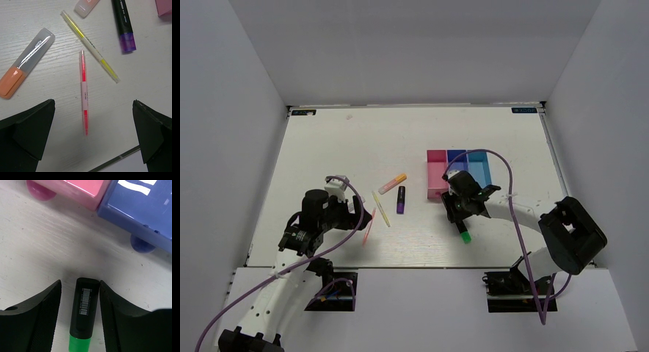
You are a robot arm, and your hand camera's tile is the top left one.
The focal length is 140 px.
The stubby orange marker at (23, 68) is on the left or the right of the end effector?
left

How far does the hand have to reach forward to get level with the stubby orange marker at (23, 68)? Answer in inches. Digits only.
2.6

